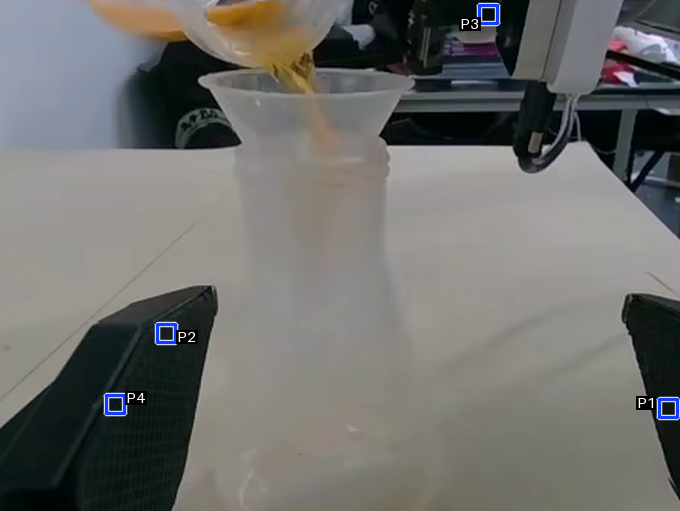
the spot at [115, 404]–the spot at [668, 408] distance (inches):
3
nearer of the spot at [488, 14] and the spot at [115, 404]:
spot at [115, 404]
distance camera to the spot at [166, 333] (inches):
3
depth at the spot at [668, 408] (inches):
3
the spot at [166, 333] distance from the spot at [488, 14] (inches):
7
